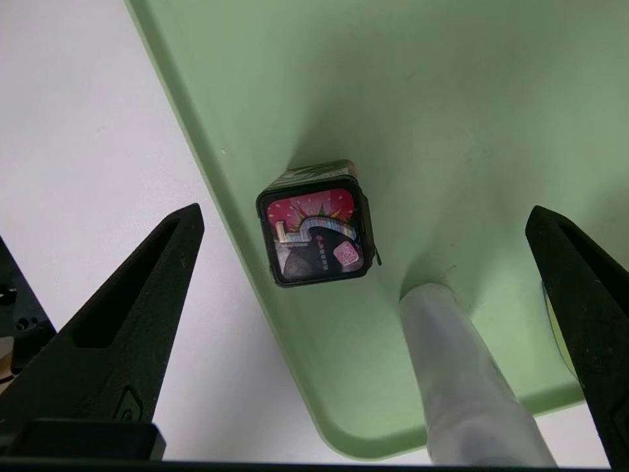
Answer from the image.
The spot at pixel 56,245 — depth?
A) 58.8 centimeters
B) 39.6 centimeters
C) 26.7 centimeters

C) 26.7 centimeters

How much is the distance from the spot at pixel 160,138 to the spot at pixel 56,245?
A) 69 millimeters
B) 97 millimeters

B) 97 millimeters

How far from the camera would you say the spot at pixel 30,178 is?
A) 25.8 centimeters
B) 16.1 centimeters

A) 25.8 centimeters

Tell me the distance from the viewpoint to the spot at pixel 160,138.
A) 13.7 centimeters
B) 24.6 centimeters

B) 24.6 centimeters

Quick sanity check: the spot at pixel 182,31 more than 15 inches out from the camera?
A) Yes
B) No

B) No

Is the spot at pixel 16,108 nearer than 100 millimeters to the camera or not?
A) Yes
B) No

B) No

